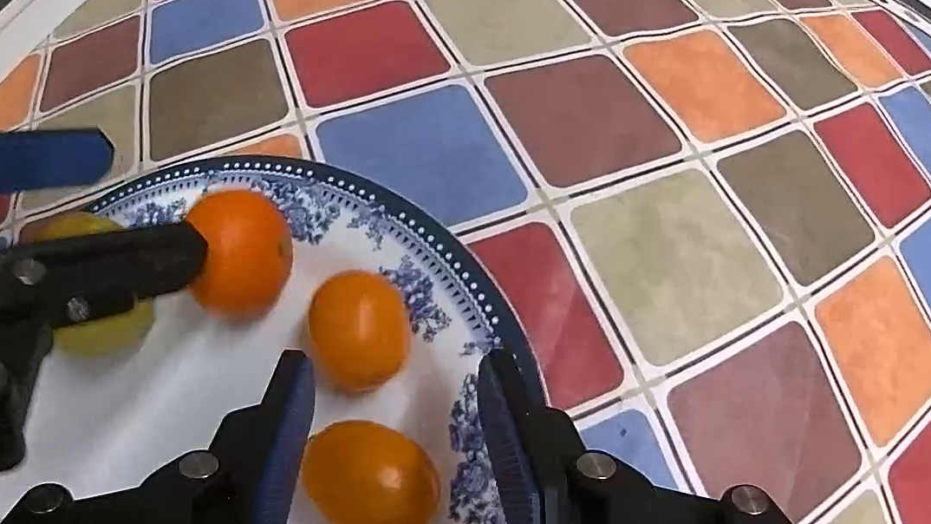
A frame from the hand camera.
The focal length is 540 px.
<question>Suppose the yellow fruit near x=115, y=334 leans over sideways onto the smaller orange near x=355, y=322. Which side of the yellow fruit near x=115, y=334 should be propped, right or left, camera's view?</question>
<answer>Right</answer>
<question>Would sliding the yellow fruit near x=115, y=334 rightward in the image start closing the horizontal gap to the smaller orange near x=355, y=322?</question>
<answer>Yes</answer>
